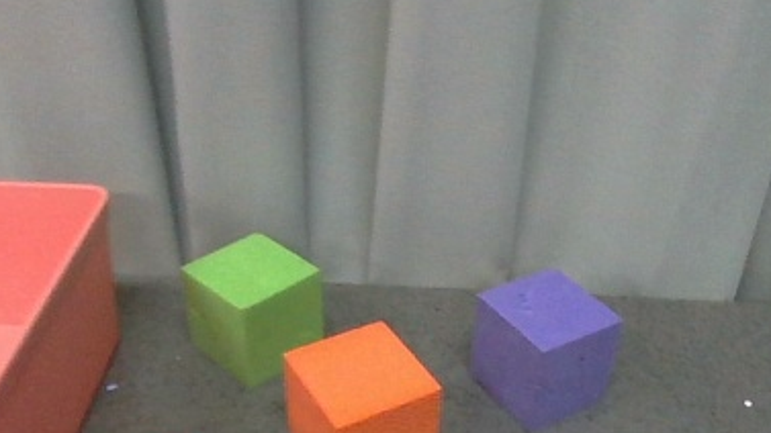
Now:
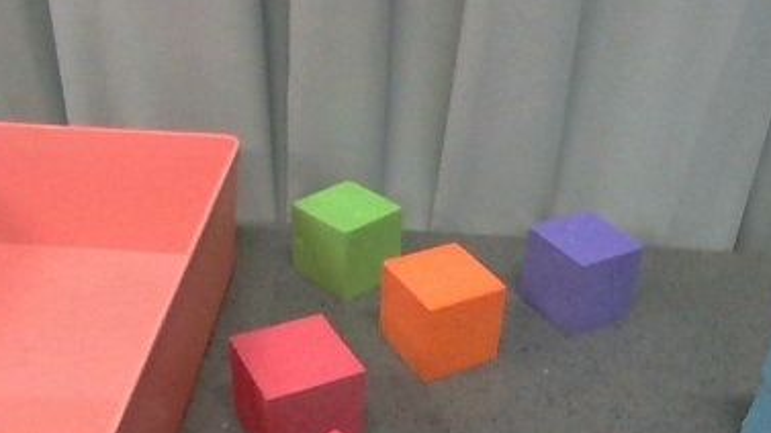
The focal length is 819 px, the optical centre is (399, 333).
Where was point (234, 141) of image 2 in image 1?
[99, 192]
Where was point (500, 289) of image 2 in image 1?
[432, 390]
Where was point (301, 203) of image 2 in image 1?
[193, 266]
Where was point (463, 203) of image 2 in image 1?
[405, 251]
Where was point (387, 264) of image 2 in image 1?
[289, 357]
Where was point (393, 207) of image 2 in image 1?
[309, 269]
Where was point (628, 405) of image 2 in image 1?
out of view
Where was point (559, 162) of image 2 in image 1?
[521, 200]
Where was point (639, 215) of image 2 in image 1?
[620, 262]
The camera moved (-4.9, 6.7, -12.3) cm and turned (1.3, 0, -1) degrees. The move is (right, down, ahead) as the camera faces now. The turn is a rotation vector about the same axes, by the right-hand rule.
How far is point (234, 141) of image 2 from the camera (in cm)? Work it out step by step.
Match in image 1: (99, 192)
Lens distortion: small
Without the rotation = (99, 192) rotated by (-1.3, 0, 1) degrees = (102, 206)
Shift in x = 102 − 234 = -132 px
Pixels from centre = 102 − 399 = -297 px
Depth = (focal length × move right − pixels from centre × move ahead) ÷ shift = (819 × (-4.9) − (-297) × (-12.3)) ÷ (-132) = (-4013.1 − 3653.1) ÷ (-132) = -7666.2 ÷ (-132) = 58.1 cm
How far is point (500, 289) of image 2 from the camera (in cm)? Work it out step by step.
Match in image 1: (432, 390)
Lens distortion: small
Without the rotation = (432, 390) rotated by (-1.3, 0, 1) degrees = (431, 409)
Shift in y = 409 − 289 = 120 px
Pixels from centre = 409 − 333 = 76 px
Depth = (focal length × move down − pixels from centre × move ahead) ÷ shift = (819 × 6.7 − 76 × (-12.3)) ÷ 120 = (5487.3 − (-934.8)) ÷ 120 = 6422.1 ÷ 120 = 53.5 cm
